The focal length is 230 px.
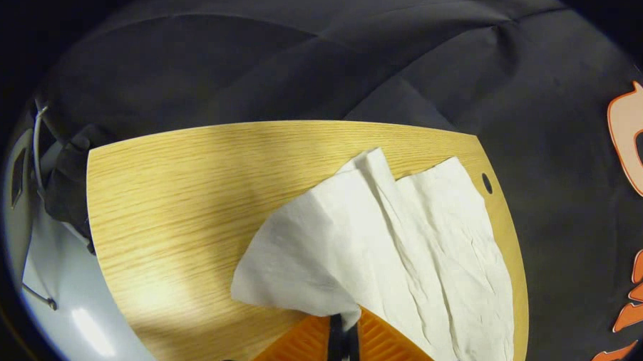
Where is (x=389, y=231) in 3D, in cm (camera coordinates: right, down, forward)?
(6.5, 5.5, 20.6)

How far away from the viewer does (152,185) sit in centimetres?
12.8

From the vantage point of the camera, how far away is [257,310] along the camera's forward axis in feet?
0.407

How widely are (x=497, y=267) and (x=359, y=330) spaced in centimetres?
37.8

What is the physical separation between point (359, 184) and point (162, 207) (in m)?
0.169

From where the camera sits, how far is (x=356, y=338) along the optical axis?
8.4cm

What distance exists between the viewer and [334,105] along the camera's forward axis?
611 millimetres

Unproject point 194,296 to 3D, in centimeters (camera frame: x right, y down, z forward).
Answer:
(-8.4, 7.8, 11.0)

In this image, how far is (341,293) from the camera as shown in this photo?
0.421ft

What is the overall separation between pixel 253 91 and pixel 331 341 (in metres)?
0.553

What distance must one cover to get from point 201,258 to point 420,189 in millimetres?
246

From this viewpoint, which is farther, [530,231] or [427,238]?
[530,231]

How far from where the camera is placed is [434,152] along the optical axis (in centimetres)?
32.9

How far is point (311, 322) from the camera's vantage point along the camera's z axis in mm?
102

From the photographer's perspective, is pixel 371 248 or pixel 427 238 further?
pixel 427 238

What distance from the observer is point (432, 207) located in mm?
255

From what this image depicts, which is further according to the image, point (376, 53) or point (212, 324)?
point (376, 53)
